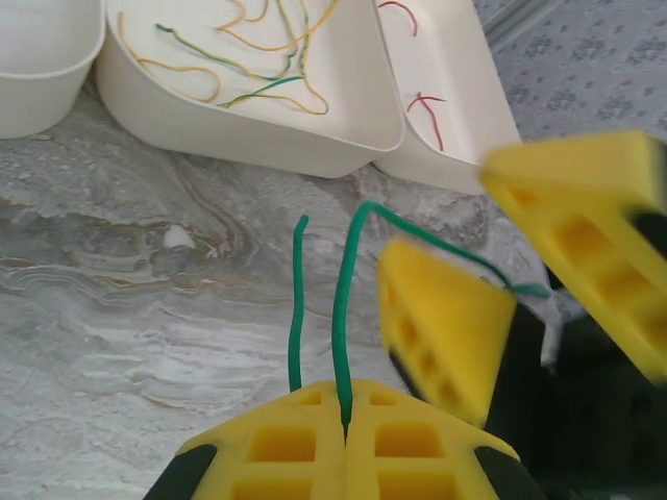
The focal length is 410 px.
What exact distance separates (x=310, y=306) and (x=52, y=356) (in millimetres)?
182

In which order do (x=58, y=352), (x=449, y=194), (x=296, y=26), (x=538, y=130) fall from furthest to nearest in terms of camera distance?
1. (x=538, y=130)
2. (x=449, y=194)
3. (x=296, y=26)
4. (x=58, y=352)

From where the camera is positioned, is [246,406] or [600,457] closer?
[600,457]

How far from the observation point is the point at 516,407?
0.134 metres

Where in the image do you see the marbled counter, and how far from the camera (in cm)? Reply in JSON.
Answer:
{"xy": [125, 313], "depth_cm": 25.5}

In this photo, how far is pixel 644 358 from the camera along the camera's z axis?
87 mm

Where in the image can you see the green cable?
[342, 302]

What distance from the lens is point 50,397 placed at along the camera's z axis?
0.219 m

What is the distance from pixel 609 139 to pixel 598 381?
80mm

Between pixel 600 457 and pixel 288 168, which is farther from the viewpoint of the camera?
pixel 288 168

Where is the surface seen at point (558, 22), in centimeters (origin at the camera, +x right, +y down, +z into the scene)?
(38.6, -40.2, 71.1)

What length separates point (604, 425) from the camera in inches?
4.64

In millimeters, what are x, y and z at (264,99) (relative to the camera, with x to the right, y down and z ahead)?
(-71, -143, 387)

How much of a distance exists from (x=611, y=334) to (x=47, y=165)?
0.304 m

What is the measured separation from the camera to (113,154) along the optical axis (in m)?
0.283

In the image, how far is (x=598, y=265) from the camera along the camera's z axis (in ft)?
0.296

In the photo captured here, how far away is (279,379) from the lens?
1.005ft

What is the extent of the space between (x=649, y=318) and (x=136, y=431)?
0.842 ft

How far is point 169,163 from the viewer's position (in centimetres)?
30.8
